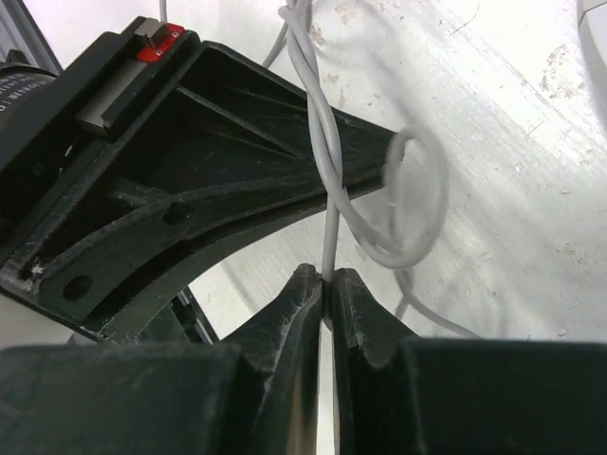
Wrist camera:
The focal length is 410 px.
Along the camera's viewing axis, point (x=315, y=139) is 13.9 cm out.
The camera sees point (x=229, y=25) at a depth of 31.0 cm.
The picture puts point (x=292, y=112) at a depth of 15.3 cm.
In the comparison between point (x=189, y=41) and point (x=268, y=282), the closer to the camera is point (x=189, y=41).
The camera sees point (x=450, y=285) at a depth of 23.2 cm.
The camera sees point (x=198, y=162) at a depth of 14.0 cm.
